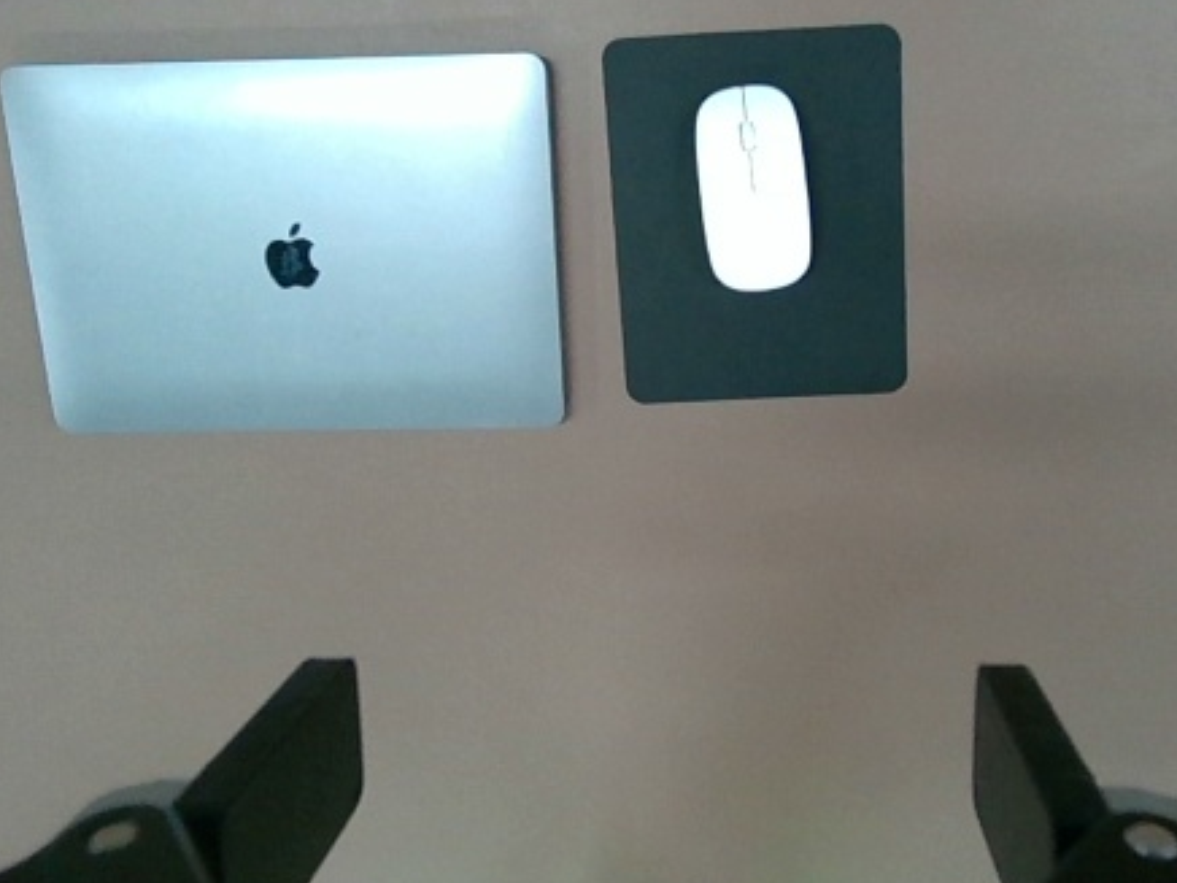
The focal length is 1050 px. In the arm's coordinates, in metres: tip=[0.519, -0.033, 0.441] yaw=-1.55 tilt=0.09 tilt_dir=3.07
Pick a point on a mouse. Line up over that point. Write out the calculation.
Mouse: at (754, 190)
Going straight down, the gripper lands at: (720, 296)
Gap right in the picture ≈ 0.020 m
Gap up in the picture ≈ 0.062 m
Picture right, in the arm's axes = (cos(yaw), sin(yaw)) = (cos(-1.55), sin(-1.55)) = (0.021, -1.000)
Picture up, in the arm's axes = (-sin(yaw), cos(yaw)) = (1.000, 0.021)
Move = gap right × picture right + gap up × picture up = 0.020 × (0.021, -1.000) + 0.062 × (1.000, 0.021) = (0.062, -0.019) m
New position = tip + move = (0.519, -0.033) + (0.062, -0.019) = (0.581, -0.052) m
Length of the move = √(0.062² + (-0.019)²) = 0.065 m
Lined up to begin with (within 0.02 m)? 0.065 ≥ 0.02, so no
